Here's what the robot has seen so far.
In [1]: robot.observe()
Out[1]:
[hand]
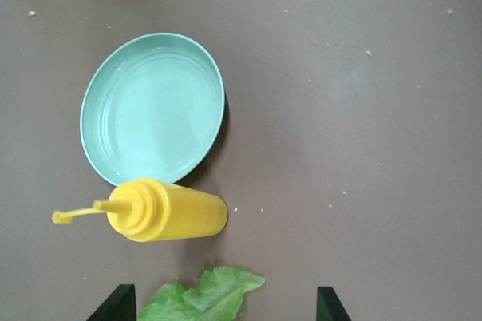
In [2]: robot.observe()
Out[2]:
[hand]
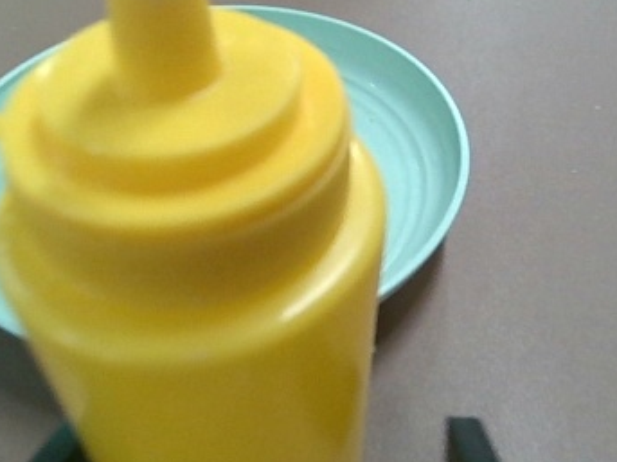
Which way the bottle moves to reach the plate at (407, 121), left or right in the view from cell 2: right.
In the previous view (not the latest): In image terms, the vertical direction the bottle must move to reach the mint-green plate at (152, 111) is up.
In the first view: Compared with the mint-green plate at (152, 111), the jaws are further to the right in the image.
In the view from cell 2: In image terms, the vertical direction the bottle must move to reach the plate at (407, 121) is up.
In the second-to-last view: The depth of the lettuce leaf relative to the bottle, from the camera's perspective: farther.
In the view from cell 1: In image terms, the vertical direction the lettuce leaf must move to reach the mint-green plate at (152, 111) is up.
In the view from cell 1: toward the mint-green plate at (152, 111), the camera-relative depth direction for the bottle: farther
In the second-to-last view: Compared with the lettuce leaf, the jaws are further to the right in the image.
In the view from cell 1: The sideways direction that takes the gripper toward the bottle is left.
